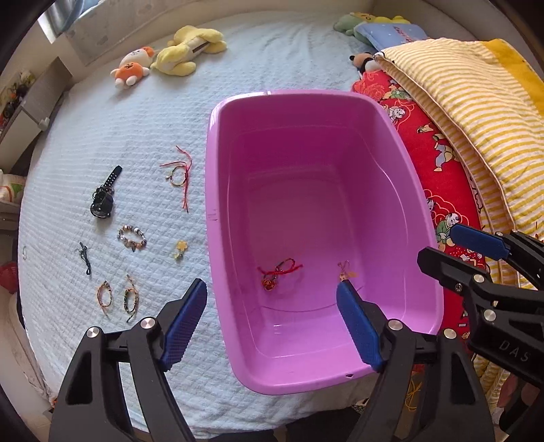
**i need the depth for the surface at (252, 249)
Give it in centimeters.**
37.7 cm

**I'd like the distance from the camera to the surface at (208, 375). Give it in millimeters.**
319 mm

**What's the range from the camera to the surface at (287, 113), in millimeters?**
275 mm

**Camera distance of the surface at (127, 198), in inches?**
15.7 in

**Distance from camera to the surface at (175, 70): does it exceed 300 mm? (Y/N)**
Y

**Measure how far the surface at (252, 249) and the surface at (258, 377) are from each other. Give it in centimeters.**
23.7 cm

